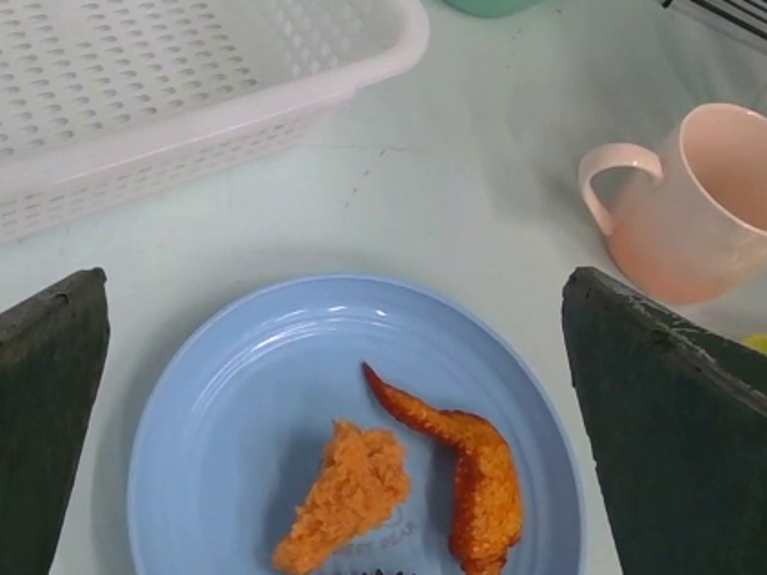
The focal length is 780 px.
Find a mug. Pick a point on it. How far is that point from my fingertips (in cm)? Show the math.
Where the fingertips would meet: at (334, 289), depth ≈ 14.9 cm
Mug: at (680, 198), depth ≈ 39.9 cm
Ahead = object depth − fingertip depth = 39.9 − 14.9 = 25.0 cm
Right of the fingertips ≈ 17.5 cm
Down from the fingertips ≈ -1.4 cm
Straight-line distance = √(ahead² + right² + down²) = √(25.0² + 17.5² + (-1.4)²) = 30.5 cm
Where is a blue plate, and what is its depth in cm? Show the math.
Position in the image: (260, 383)
Edge pixels: (133, 449), (568, 449)
Apparent size = 568 − 133 = 435 px
Physical size ≈ 19.6 cm
Distance from the camera = focal length × physical size ÷ apparent size = 780 × 19.6 ÷ 435 = 35.1 cm
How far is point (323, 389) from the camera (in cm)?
37.0
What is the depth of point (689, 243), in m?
0.41
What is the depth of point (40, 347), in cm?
11.6
